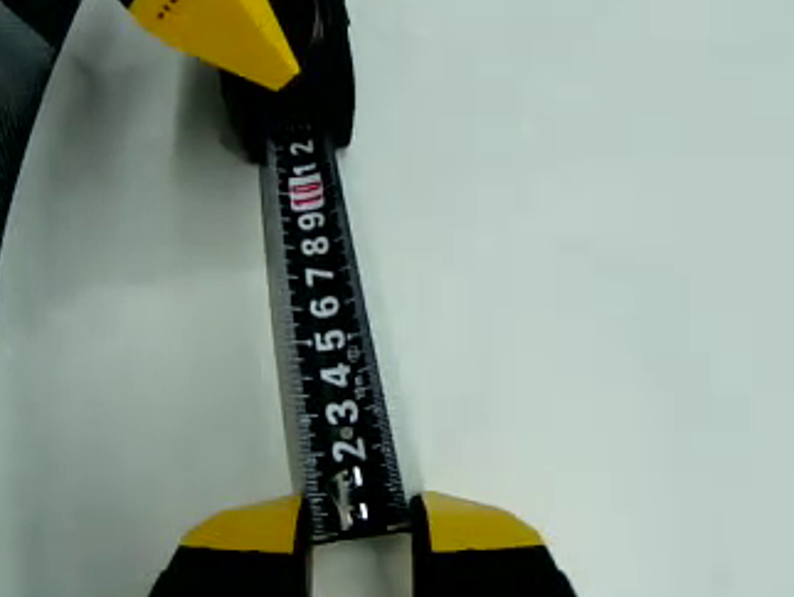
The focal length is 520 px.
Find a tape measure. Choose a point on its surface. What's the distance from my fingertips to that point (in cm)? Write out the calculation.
Where the fingertips would meet: pixel (382, 489), depth ≈ 12.5 cm
Tape measure: pixel (339, 420), depth ≈ 12.4 cm
Ahead = object depth − fingertip depth = 12.4 − 12.5 = -0.1 cm
Right of the fingertips ≈ -1.1 cm
Down from the fingertips ≈ -2.0 cm
Total distance = √(ahead² + right² + down²) = √((-0.1)² + (-1.1)² + (-2.0)²) = 2.3 cm
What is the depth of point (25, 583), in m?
0.11
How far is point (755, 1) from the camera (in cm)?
24.7
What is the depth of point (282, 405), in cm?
14.1
